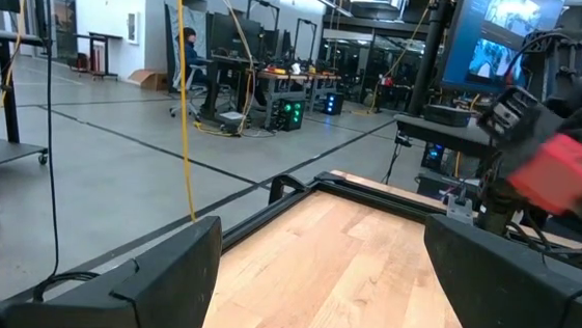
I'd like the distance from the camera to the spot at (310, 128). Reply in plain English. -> In this image, the depth of the spot at (310, 128) is roughly 528 cm.
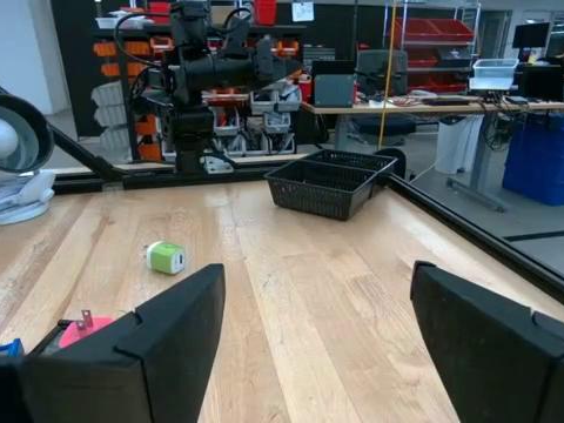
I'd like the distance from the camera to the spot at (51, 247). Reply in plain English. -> In this image, the depth of the spot at (51, 247) is roughly 49 cm.
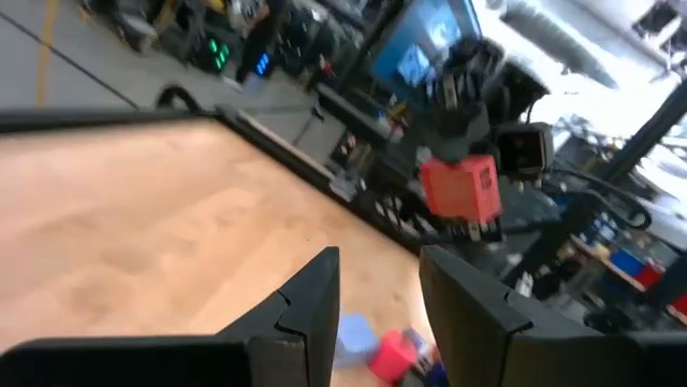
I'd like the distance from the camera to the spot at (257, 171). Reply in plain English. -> In this image, the depth of the spot at (257, 171) is roughly 62 cm.
